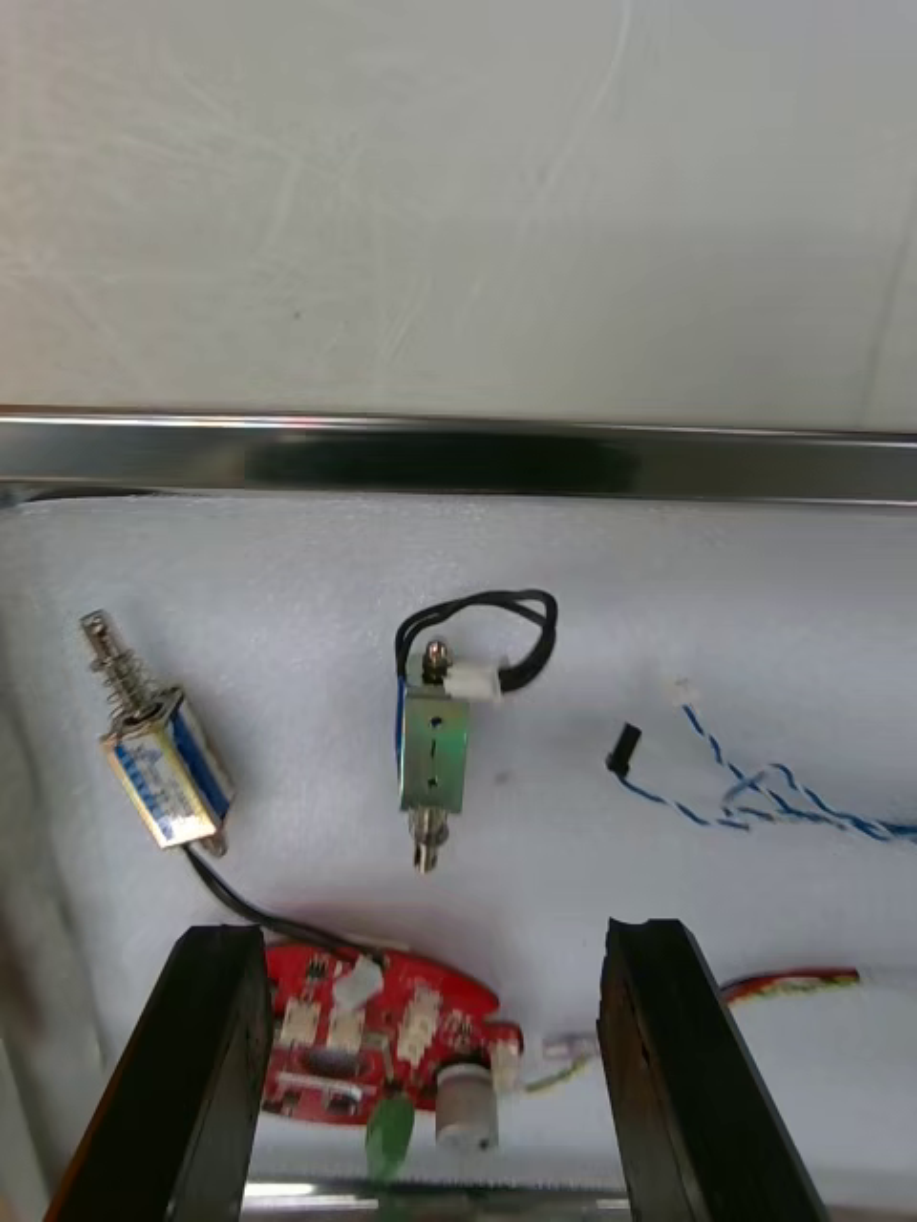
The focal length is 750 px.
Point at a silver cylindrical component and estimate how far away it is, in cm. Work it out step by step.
Pixel: (467, 1104)
Endpoints: (436, 1108), (495, 1108)
Size in the image = 495 - 436 = 59 px
True size ≈ 1.6 cm
Distance = focal length · true size / size in the image = 750 · 1.6 / 59 = 20.3 cm
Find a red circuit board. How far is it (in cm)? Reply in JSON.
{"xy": [319, 1062], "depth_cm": 20.1}
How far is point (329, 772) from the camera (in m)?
0.17
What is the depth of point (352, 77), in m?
0.12
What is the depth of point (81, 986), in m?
0.19
